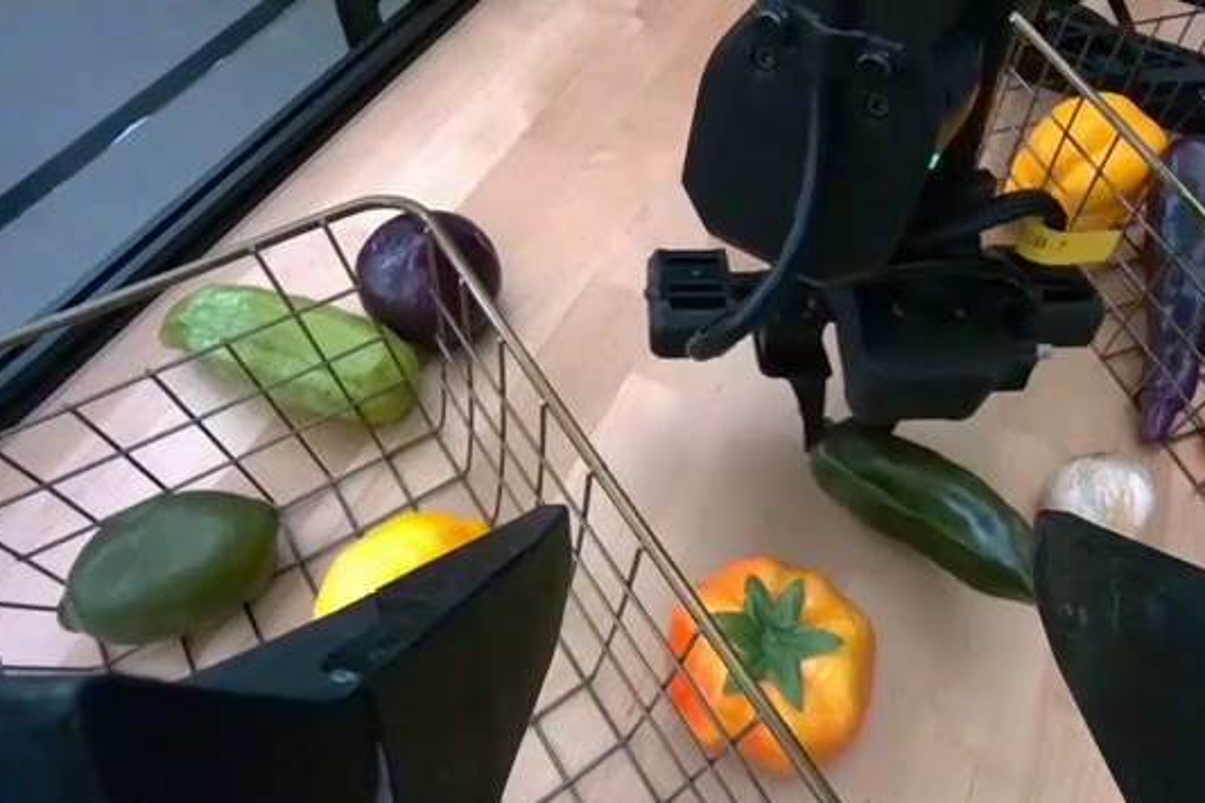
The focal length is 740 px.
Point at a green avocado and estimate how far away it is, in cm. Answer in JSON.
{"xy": [177, 557], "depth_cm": 27.5}
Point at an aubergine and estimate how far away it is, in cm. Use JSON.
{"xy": [1192, 258], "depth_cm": 39.5}
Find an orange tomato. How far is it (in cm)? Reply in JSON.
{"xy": [801, 634], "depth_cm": 27.3}
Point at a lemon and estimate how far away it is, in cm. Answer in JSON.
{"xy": [419, 534], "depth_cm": 26.1}
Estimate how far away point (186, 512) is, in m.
0.284
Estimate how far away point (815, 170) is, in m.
0.182
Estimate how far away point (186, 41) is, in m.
1.619
